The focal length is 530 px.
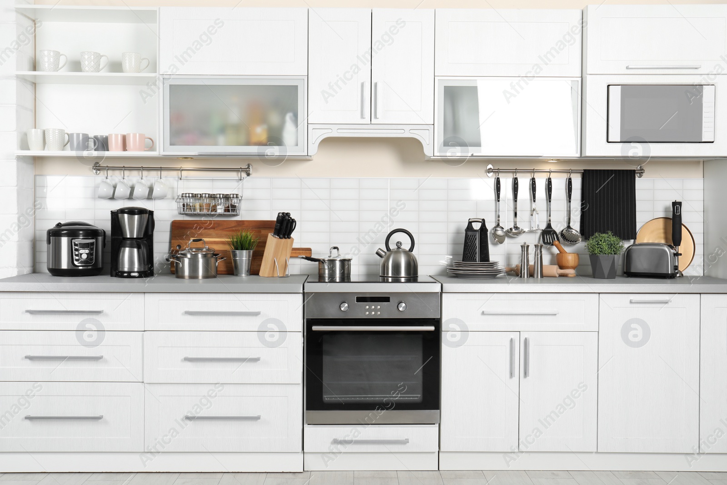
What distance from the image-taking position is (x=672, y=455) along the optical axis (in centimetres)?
262

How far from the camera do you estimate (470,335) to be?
2.55 metres

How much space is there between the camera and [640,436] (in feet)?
8.43

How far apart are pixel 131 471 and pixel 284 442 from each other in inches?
29.5

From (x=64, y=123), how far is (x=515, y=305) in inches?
105

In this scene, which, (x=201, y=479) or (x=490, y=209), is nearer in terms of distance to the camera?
(x=201, y=479)

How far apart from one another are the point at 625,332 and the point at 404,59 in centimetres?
174

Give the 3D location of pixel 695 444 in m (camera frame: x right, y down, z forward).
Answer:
(1.60, 0.97, 2.57)

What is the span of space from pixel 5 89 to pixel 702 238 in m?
3.94

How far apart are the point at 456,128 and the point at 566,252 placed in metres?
0.95

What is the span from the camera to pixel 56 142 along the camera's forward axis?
9.36 ft

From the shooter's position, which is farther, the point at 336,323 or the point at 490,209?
the point at 490,209

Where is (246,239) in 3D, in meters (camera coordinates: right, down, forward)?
(-0.63, -0.02, 2.88)

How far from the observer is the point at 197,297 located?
98.4 inches

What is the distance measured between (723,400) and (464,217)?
5.11ft

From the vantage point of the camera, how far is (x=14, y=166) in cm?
283

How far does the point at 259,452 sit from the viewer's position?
2.54 metres

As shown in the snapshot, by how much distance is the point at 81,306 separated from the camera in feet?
8.20

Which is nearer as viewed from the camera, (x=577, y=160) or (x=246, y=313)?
(x=246, y=313)

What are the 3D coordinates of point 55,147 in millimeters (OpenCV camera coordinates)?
(-1647, -508, 2857)

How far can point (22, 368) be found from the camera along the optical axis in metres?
2.49
